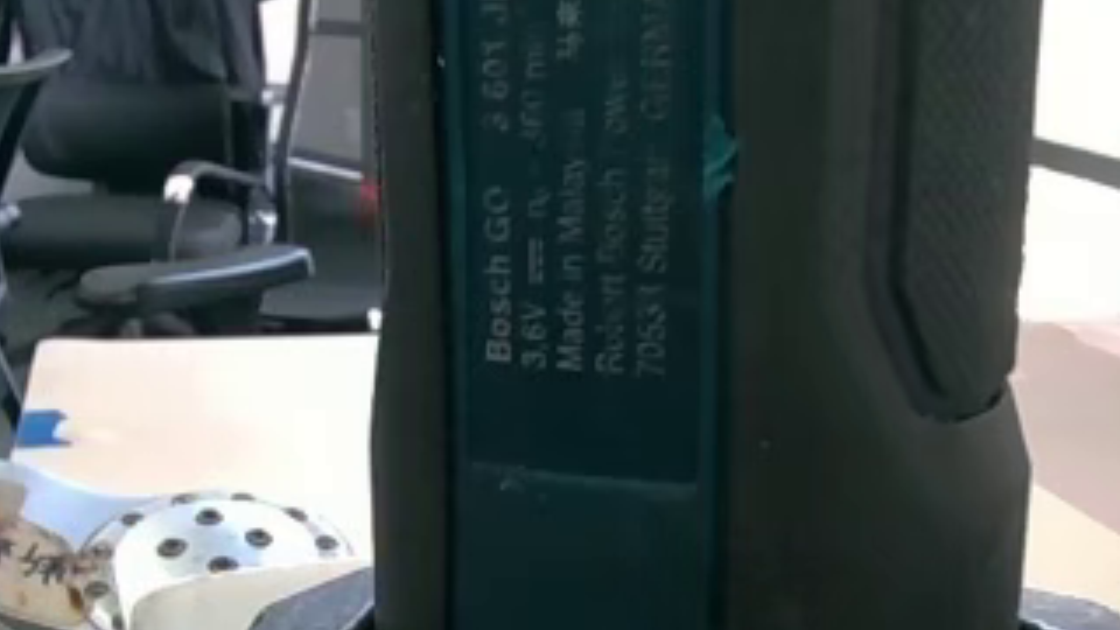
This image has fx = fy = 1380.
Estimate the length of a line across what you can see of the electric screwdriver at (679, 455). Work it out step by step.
Physical size ≈ 3.4 cm
Opposite edges: (376, 455), (1023, 455)
Apparent size = 1023 - 376 = 647 px
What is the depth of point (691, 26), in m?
0.060
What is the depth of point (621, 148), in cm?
6.2
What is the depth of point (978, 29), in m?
0.062
